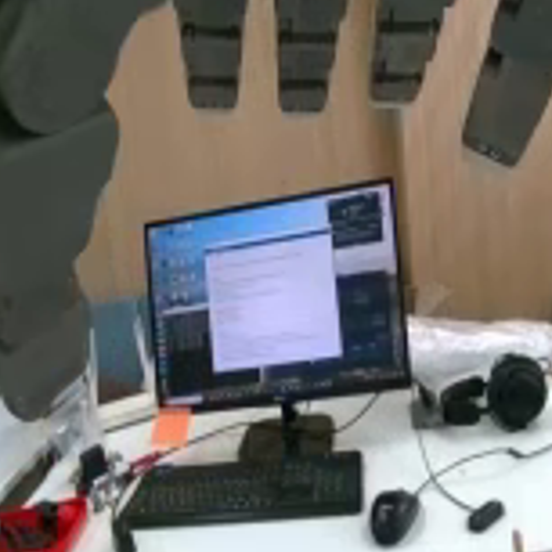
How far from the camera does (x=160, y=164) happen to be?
106.97 inches

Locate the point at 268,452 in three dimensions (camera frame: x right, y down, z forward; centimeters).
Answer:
(-1.4, 27.3, 101.2)

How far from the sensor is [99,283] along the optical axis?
2.796 m

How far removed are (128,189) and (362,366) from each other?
206.3cm

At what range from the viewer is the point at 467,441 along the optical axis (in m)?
0.942

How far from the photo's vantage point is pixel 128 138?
2.715 meters

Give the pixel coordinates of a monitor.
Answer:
(279, 301)

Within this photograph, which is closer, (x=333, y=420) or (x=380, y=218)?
(x=380, y=218)

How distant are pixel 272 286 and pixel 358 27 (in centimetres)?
192.6

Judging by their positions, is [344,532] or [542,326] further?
[542,326]

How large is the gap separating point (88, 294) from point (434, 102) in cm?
201.0

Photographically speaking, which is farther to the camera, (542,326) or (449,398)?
(542,326)

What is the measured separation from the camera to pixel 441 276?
246.8 centimetres

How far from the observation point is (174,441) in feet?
3.348

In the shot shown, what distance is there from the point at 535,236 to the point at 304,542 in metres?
2.143

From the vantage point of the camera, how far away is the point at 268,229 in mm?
1044

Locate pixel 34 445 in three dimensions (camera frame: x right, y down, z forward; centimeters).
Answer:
(-61.4, 32.5, 126.0)

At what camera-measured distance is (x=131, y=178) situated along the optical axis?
2733mm
